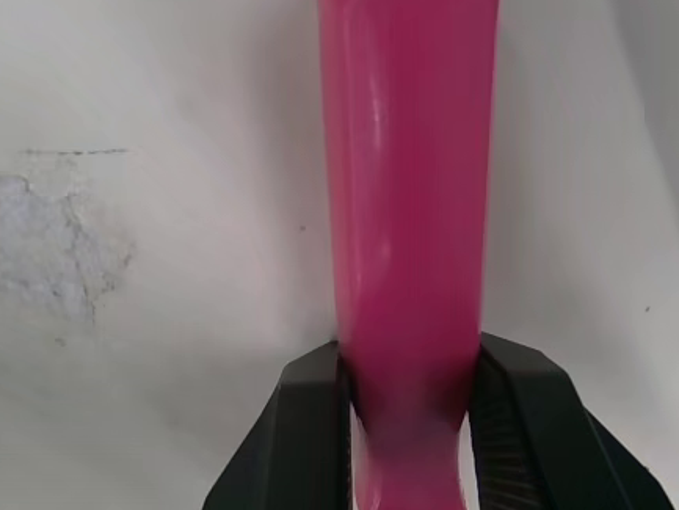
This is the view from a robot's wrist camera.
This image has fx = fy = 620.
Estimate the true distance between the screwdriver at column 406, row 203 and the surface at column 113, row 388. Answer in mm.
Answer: They're about 55 millimeters apart.
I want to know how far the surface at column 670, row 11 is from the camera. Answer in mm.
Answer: Maybe 86 millimeters.
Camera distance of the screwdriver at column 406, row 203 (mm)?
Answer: Its depth is about 75 millimeters.
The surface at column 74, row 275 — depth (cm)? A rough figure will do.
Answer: Around 9 centimeters.
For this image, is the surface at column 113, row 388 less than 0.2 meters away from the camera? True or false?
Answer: True.
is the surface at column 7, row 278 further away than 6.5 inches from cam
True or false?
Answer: False.
